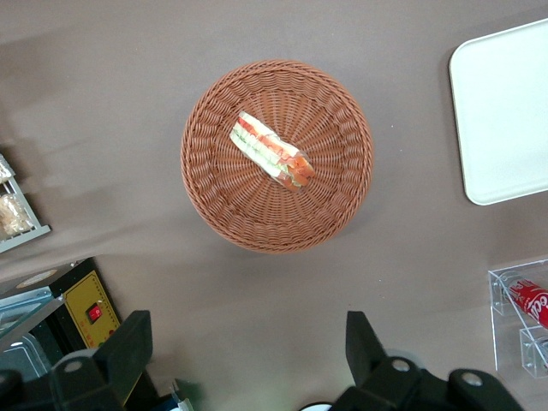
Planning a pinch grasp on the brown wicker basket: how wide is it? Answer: Around 28.9cm
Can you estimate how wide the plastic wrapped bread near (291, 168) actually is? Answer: Around 4.4cm
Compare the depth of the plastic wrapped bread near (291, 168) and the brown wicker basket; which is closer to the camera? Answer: The plastic wrapped bread
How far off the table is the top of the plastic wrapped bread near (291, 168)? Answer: Around 13.8cm
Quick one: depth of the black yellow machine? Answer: Around 48.3cm
